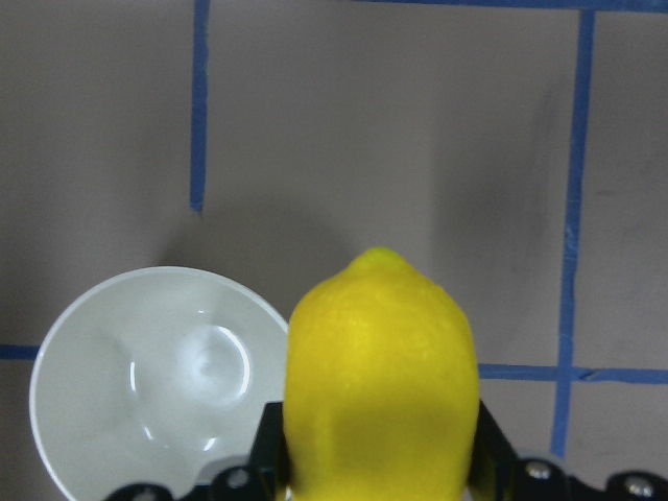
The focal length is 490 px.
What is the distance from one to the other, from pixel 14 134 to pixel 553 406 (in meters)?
0.396

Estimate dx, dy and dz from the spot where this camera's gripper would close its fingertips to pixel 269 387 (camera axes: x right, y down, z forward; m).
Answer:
(-0.055, 0.032, 0.156)

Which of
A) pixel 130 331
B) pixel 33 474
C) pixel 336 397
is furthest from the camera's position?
pixel 33 474

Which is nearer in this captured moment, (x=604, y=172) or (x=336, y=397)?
(x=336, y=397)

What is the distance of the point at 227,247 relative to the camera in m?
0.318

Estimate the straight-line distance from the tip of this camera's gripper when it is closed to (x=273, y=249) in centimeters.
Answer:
17.6

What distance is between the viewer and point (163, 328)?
0.317m

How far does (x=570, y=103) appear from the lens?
0.307 m

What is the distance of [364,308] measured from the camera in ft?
0.409

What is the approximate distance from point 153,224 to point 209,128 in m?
0.072

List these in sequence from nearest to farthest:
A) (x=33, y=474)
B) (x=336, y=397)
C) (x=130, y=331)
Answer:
(x=336, y=397), (x=130, y=331), (x=33, y=474)

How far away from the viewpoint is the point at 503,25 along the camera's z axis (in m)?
0.304

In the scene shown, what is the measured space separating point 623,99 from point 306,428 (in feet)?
0.981

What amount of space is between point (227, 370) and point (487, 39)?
0.271 meters

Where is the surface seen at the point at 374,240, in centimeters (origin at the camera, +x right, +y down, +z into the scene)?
(2.5, -0.6, 31.6)

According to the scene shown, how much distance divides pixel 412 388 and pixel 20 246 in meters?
0.304

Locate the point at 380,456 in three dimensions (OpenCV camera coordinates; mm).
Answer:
(11, 51, 121)

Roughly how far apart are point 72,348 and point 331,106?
0.686 feet

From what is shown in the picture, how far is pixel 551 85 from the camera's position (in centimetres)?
30.6

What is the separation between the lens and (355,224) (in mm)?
315

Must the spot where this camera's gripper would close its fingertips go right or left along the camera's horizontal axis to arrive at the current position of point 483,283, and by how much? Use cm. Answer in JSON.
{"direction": "right", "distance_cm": 8.5}

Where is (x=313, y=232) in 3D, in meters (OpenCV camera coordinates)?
(-0.015, -0.012, 0.316)

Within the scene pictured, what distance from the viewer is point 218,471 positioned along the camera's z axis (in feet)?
0.370

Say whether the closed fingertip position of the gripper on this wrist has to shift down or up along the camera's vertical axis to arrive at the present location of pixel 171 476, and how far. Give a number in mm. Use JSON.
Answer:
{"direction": "down", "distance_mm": 83}

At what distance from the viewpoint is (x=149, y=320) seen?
309 mm

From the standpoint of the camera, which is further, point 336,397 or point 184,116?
point 184,116
